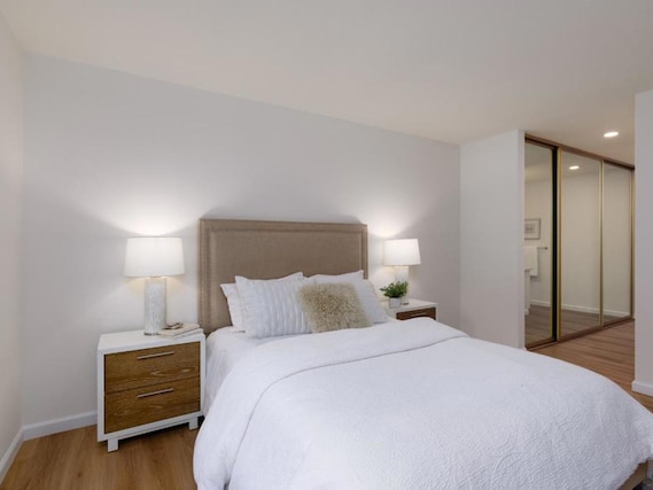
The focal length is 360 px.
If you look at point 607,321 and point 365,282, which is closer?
point 365,282

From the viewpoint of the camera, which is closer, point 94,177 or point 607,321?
point 94,177

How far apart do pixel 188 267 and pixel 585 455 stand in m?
2.54

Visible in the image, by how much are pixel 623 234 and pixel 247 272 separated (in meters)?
5.25

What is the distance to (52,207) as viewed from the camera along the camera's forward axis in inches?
92.3

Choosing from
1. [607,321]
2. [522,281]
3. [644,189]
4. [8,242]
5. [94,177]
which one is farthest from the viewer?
[607,321]

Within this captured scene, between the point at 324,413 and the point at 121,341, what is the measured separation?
63.0 inches

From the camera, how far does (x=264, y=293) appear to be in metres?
2.52

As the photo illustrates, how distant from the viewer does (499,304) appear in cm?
390

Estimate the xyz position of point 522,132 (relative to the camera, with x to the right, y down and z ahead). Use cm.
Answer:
(208, -119, 379)

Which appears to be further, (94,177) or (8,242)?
(94,177)

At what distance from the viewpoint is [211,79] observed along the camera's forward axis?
2651 millimetres

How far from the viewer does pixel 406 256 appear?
354cm

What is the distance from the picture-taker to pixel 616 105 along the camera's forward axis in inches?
122

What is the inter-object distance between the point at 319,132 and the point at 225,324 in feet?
6.26

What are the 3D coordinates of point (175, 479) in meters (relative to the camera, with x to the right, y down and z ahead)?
(-0.81, 1.25, 1.92)

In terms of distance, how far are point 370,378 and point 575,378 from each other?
35.9 inches

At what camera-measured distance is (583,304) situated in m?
4.62

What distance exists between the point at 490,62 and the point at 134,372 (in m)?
3.02

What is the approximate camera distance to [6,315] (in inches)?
79.3

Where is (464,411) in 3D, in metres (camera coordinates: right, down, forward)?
(0.49, 0.59, 1.28)

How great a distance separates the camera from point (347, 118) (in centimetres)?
349

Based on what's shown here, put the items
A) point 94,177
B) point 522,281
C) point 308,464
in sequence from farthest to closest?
point 522,281 > point 94,177 > point 308,464
